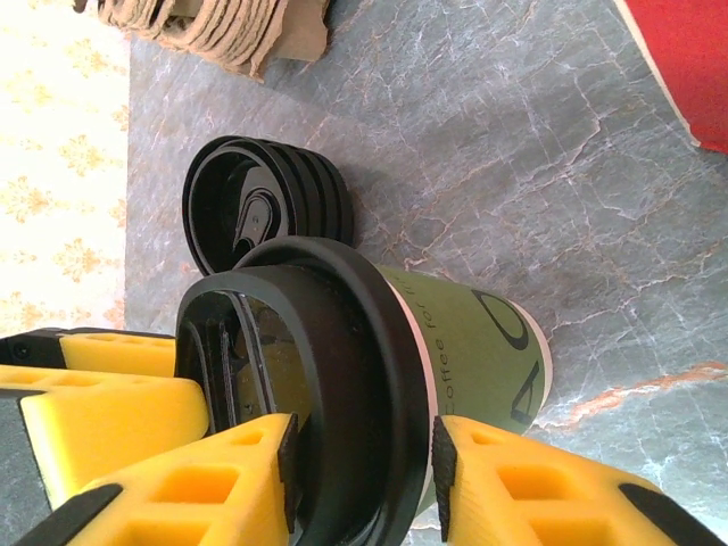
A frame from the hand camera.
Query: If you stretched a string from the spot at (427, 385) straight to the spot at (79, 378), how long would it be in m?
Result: Roughly 0.090 meters.
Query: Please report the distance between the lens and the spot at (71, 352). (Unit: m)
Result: Roughly 0.156 meters.
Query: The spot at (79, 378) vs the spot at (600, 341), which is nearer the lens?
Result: The spot at (79, 378).
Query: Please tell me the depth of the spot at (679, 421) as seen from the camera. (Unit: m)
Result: Roughly 0.146 meters.
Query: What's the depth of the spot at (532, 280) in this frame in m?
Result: Roughly 0.184 meters.
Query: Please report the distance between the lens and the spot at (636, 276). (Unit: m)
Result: Roughly 0.157 meters.
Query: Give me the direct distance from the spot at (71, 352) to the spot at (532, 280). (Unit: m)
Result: Roughly 0.177 meters.
